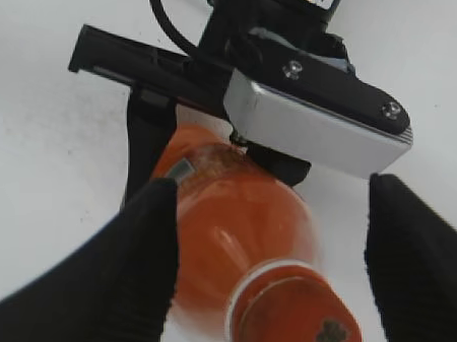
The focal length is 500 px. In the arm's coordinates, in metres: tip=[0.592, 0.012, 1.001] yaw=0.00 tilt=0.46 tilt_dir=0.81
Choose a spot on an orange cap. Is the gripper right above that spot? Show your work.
Orange cap: pixel (300, 332)
Spot straight below the gripper: (241, 185)
Offset right in the picture ≈ 0.000 m
Offset up in the picture ≈ -0.023 m
Picture right, in the arm's axes = (cos(yaw), sin(yaw)) = (cos(0.00), sin(0.00)) = (1.000, 0.000)
Picture up, in the arm's axes = (-sin(yaw), cos(yaw)) = (0.000, 1.000)
Move = offset right × picture right + offset up × picture up = 0.000 × (1.000, 0.000) + (-0.023) × (0.000, 1.000) = (0.000, -0.023) m
New position = tip + move = (0.592, 0.012) + (0.000, -0.023) = (0.592, -0.011) m
Length of the move = √(0.000² + (-0.023)²) = 0.023 m
Lined up (within 0.02 m)? 0.023 ≥ 0.02, so no
